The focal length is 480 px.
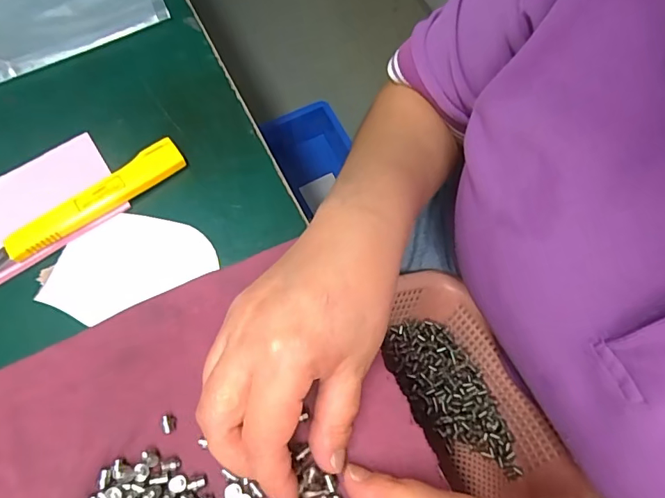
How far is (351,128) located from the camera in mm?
2102

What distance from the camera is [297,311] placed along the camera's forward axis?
0.204 metres

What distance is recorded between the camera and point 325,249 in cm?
22.6

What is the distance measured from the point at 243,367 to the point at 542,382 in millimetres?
167

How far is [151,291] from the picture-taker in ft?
0.883

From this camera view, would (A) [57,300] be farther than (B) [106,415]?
Yes

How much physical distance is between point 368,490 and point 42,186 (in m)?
0.264

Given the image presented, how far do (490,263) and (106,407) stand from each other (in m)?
0.220

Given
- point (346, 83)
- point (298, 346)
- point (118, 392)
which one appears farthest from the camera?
point (346, 83)

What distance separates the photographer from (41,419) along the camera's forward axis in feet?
0.809

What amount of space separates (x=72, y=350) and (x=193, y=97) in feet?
0.586

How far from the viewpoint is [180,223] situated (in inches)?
11.28

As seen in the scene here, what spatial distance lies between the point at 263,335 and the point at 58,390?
13.4cm

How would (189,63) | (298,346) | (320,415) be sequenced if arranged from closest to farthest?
(298,346) → (320,415) → (189,63)

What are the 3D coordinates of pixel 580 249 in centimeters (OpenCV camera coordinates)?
(11.6, 0.0, 22.7)

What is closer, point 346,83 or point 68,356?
point 68,356

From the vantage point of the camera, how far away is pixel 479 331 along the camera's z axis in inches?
17.23

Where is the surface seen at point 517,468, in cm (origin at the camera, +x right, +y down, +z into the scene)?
(15.9, 18.9, 41.6)

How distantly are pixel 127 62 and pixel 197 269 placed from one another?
0.551 feet

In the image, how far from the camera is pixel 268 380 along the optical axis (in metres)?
0.195

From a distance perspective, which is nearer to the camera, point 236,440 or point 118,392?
point 236,440

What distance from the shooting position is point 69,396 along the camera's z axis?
0.819ft

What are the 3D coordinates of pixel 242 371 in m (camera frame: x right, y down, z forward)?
(-0.039, 0.053, 0.205)
